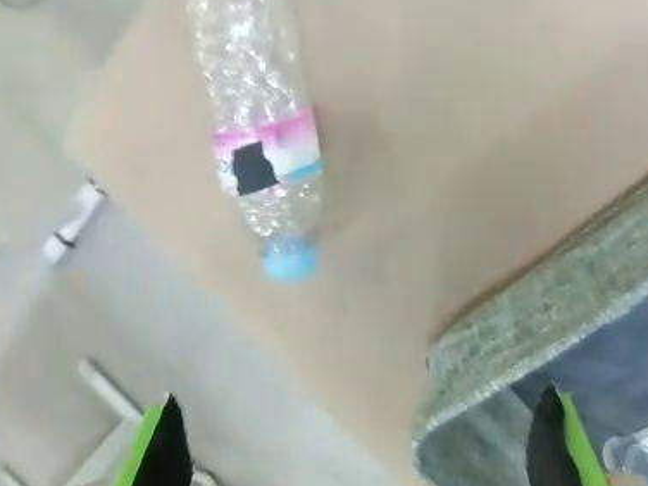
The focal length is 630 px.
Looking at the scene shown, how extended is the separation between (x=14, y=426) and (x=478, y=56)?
7.946 feet

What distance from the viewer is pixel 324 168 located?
364 mm

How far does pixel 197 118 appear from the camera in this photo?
0.378 meters

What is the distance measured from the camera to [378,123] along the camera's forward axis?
344mm

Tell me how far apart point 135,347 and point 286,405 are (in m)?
0.484

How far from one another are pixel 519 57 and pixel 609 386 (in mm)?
206

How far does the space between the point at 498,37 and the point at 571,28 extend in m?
0.039

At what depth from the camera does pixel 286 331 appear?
1.373 ft

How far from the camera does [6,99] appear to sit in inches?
59.99

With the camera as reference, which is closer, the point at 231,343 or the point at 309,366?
the point at 309,366

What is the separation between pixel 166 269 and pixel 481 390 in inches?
54.27

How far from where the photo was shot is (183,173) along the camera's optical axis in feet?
1.302

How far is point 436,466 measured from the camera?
12.81 inches

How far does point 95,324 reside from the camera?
177.0 centimetres

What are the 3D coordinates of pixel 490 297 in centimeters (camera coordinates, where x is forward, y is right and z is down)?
(36.1, 9.9, 3.2)

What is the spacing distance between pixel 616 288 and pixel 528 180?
90 mm

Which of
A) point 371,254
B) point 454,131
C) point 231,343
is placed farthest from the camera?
point 231,343

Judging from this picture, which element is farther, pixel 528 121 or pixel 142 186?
pixel 142 186

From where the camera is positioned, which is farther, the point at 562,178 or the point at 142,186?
the point at 142,186

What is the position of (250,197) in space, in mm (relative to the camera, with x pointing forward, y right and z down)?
(329, -39, -24)

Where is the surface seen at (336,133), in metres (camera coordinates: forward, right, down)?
(0.354, 0.007, -0.063)

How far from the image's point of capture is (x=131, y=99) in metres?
0.388

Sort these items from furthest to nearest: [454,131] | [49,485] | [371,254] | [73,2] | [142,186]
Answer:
[49,485], [73,2], [142,186], [371,254], [454,131]
